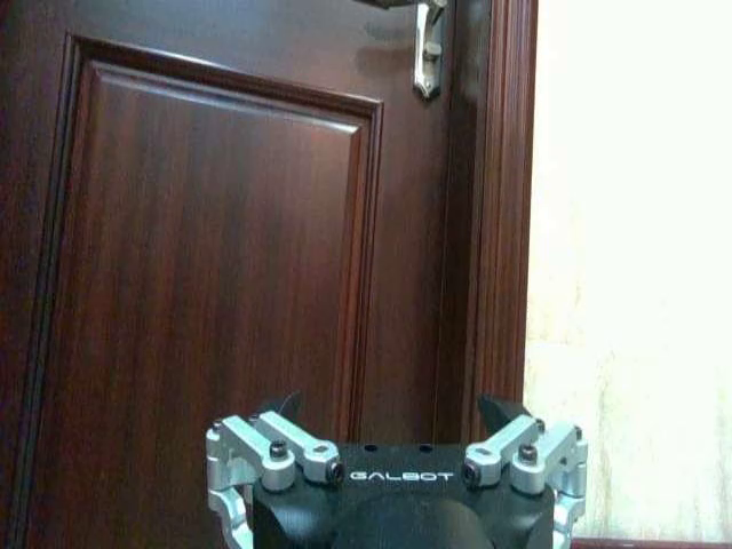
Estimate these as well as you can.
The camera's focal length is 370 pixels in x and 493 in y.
How far back from the lens is the surface at [173, 128]?
Options: 530mm | 302mm
Answer: 530mm
Depth estimate for the surface at [614, 396], please.
Options: 995mm | 276mm | 524mm
Answer: 524mm
Depth reading at the surface at [63, 500]?
Options: 293mm | 490mm | 175mm | 105mm
Answer: 490mm
Say the depth of the surface at [88, 105].
Options: 508mm | 248mm
Answer: 508mm
Give the depth of the surface at [315, 192] relative to the camera.
Options: 115mm | 333mm | 567mm | 196mm
Answer: 567mm
What distance separates the surface at [698, 37] from the camera?
Options: 226mm | 945mm | 364mm | 586mm
Answer: 586mm
What is the distance between the camera and the surface at [542, 176]?
Options: 360mm | 525mm
Answer: 525mm
